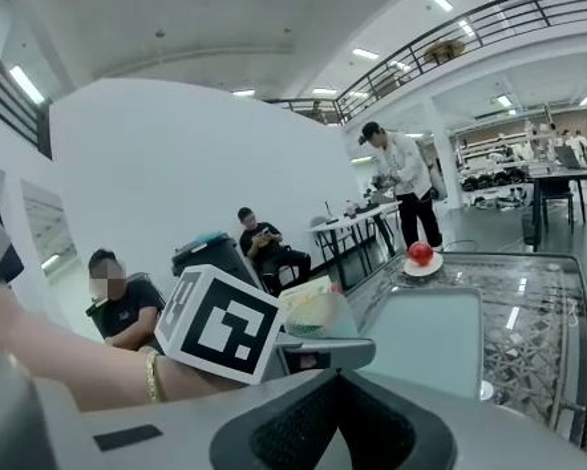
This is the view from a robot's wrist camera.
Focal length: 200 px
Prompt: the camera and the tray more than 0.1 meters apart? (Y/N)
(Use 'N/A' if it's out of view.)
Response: Y

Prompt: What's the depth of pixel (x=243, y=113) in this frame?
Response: 2.6 meters

